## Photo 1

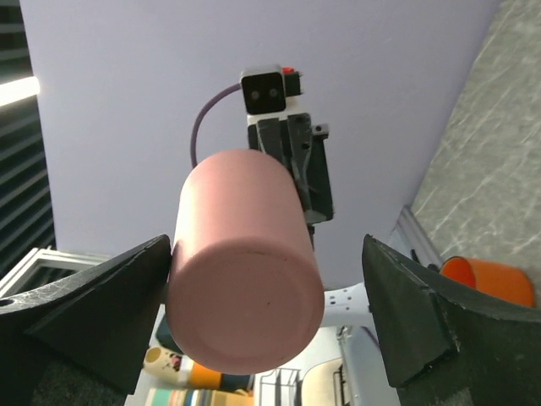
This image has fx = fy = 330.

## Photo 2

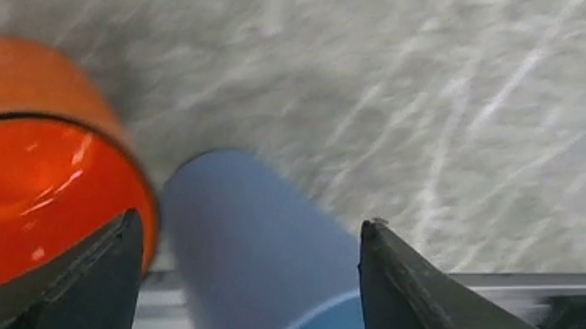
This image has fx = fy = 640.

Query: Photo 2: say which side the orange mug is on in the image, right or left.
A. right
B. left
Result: B
